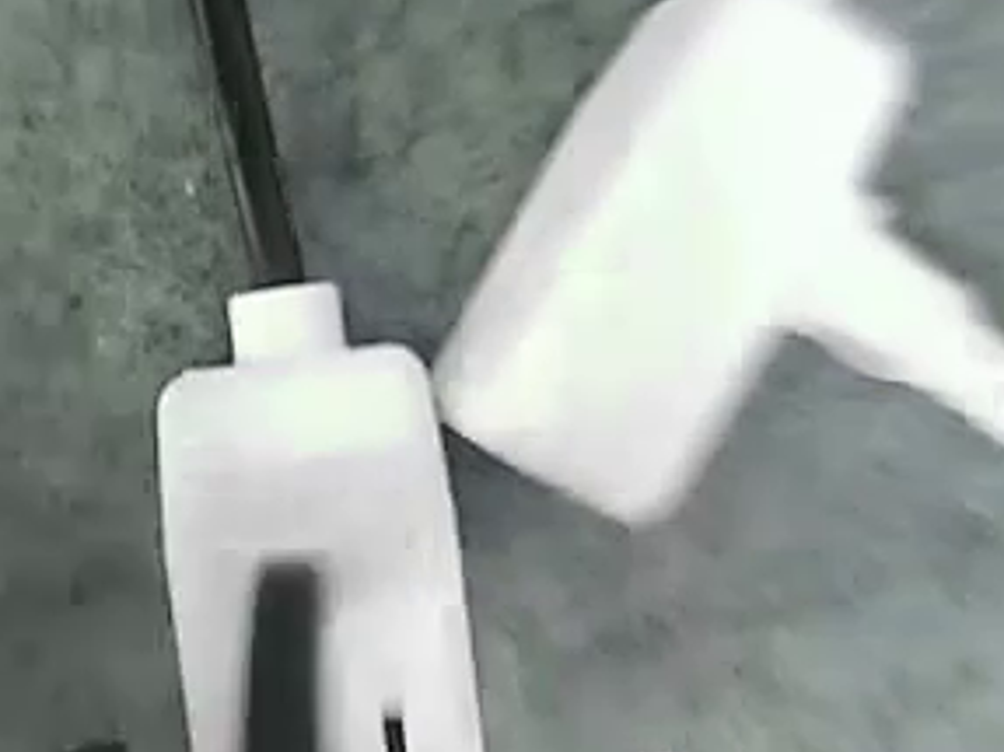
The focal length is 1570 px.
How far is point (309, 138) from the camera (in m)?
0.166
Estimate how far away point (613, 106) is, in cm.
14.3
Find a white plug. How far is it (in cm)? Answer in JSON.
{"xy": [302, 452], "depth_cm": 14.2}
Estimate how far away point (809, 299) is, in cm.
14.7
